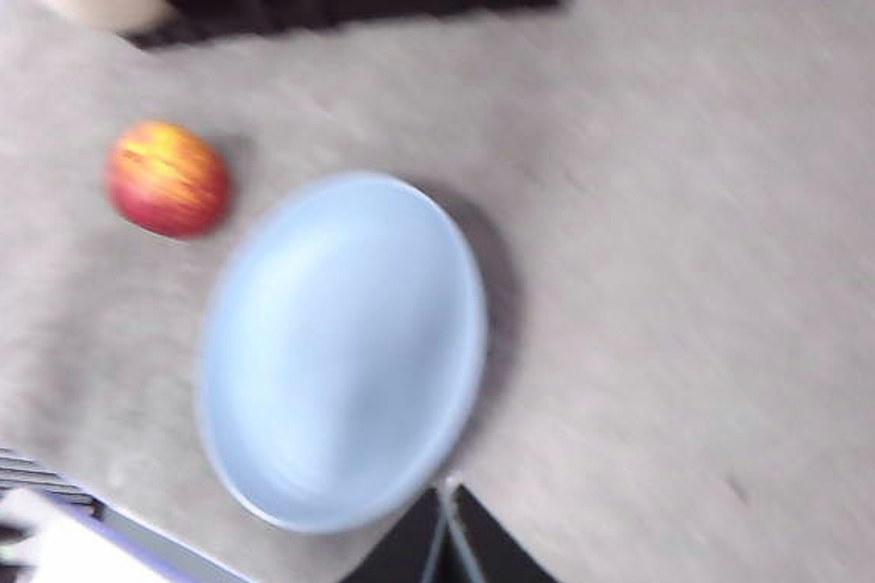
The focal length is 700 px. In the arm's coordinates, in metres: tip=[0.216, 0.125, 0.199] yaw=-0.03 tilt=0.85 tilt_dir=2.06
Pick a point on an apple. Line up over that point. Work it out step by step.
Apple: at (167, 180)
Spot straight below the gripper: (669, 567)
Gap right in the image ≈ -0.280 m
Gap up in the image ≈ 0.240 m
Image right, in the arm's axes = (cos(yaw), sin(yaw)) = (cos(-0.03), sin(-0.03)) = (1.000, -0.030)
Image up, in the arm's axes = (-sin(yaw), cos(yaw)) = (0.030, 1.000)
Move = gap right * image right + gap up * image up = -0.280 * (1.000, -0.030) + 0.240 * (0.030, 1.000) = (-0.273, 0.248) m
New position = tip + move = (0.216, 0.125) + (-0.273, 0.248) = (-0.057, 0.373) m
Length of the move = sqrt((-0.273)^2 + 0.248^2) = 0.369 m
Lined up before the move (within 0.02 m)? 0.369 >= 0.02, so no
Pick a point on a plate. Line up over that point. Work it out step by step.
Plate: at (343, 350)
Spot straight below the gripper: (669, 567)
Gap right in the image ≈ -0.177 m
Gap up in the image ≈ 0.126 m
Image right, in the arm's axes = (cos(yaw), sin(yaw)) = (cos(-0.03), sin(-0.03)) = (1.000, -0.030)
Image up, in the arm's axes = (-sin(yaw), cos(yaw)) = (0.030, 1.000)
Move = gap right * image right + gap up * image up = -0.177 * (1.000, -0.030) + 0.126 * (0.030, 1.000) = (-0.173, 0.131) m
New position = tip + move = (0.216, 0.125) + (-0.173, 0.131) = (0.043, 0.256) m
Length of the move = sqrt((-0.173)^2 + 0.131^2) = 0.217 m
Lined up before the move (within 0.02 m)? 0.217 >= 0.02, so no
